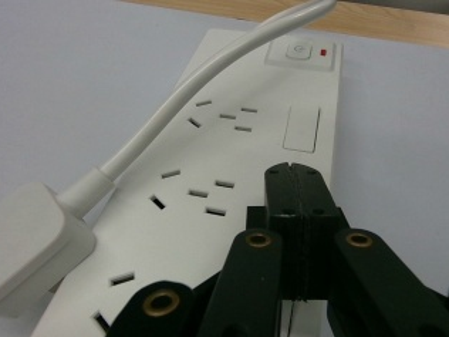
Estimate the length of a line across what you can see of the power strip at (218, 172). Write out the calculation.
Real size ≈ 15.6 cm
Edges: (50, 304), (339, 78)
Size in the image = sqrt((339 - 50)^2 + (304 - 78)^2) = 367 px
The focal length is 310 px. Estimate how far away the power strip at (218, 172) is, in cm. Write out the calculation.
Depth = focal length * real size / size in the image = 310 * 15.6 / 367 = 13.2 cm
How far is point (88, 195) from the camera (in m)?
0.109
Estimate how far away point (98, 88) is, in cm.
19.9
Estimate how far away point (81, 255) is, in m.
0.104
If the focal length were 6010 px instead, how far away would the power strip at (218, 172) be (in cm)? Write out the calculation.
Depth = focal length * real size / size in the image = 6010 * 15.6 / 367 = 255.5 cm
